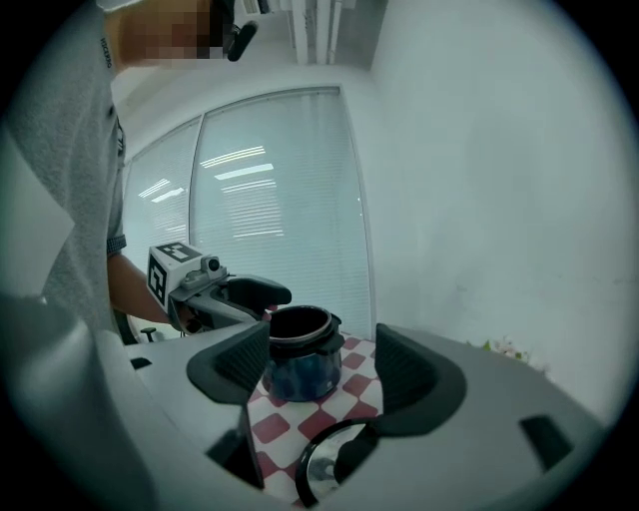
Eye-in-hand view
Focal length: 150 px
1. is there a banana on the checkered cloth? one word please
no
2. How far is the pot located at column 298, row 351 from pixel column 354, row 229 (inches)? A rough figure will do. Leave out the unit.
25
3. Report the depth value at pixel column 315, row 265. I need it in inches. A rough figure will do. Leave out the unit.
31
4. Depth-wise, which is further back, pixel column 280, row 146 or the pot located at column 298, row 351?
pixel column 280, row 146
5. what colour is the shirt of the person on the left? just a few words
grey
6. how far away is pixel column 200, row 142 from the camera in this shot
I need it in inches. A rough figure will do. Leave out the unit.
31
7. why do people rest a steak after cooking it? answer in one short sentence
resting lets the juices settle so less runs out when you cut it.
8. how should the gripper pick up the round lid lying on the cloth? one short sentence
grip it by the knob in the middle and lift it straight up.
